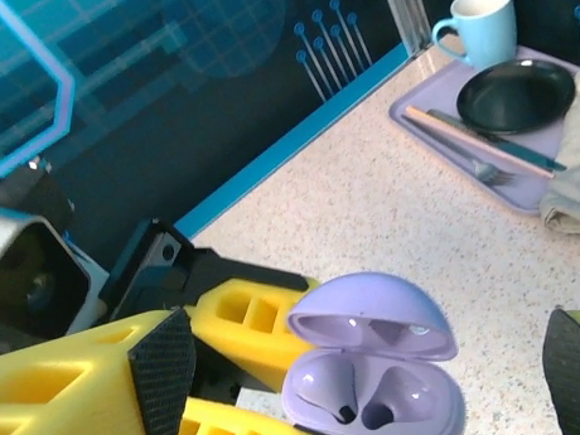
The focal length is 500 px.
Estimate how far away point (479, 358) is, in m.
0.438
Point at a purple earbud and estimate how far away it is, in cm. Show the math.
Position in the image: (325, 383)
Edge pixels: (295, 393), (354, 387)
Size in the image = √((354 − 295)² + (393 − 387)²) = 59 px
True size ≈ 1.6 cm
Depth = focal length × true size ÷ size in the image = 500 × 1.6 ÷ 59 = 13.6 cm
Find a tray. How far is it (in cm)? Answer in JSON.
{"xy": [438, 91], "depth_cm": 73.3}
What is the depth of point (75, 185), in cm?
65.4
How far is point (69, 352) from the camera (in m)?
0.072
